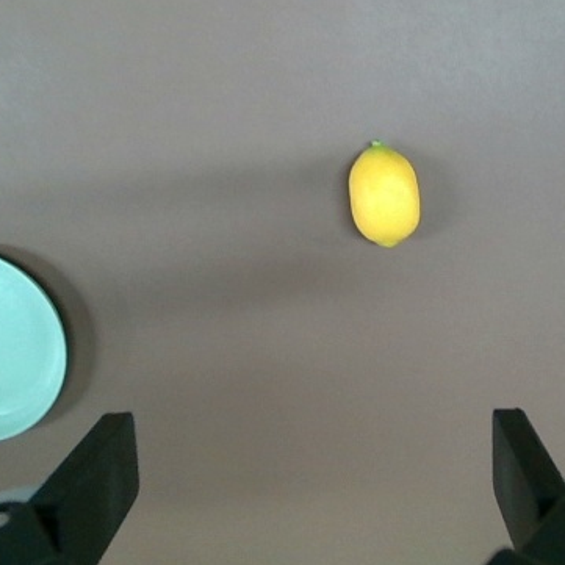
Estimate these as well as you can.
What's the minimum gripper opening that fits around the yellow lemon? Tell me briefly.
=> The yellow lemon is approximately 5.7 cm in width.
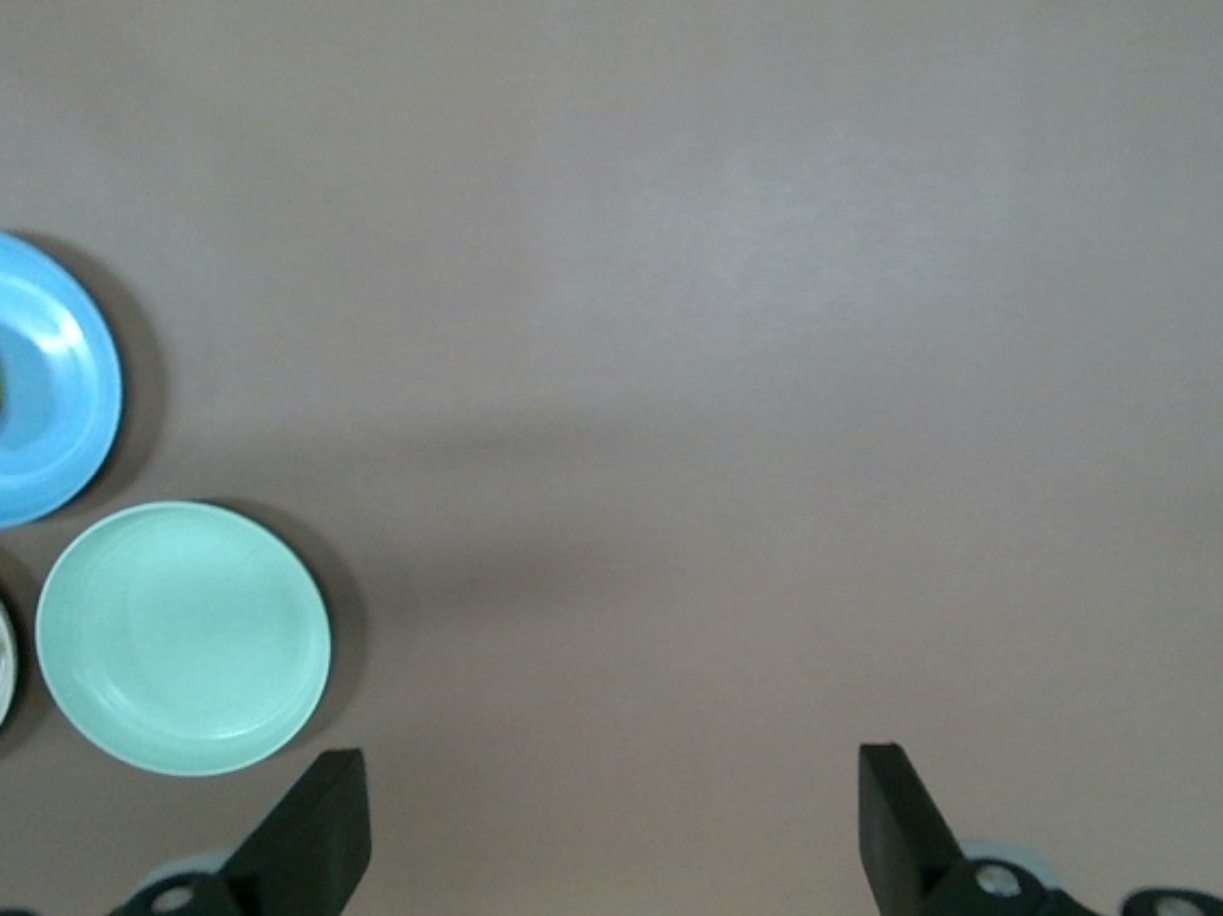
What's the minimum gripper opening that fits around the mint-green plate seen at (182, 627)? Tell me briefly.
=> The mint-green plate seen at (182, 627) is approximately 19.3 cm in width.
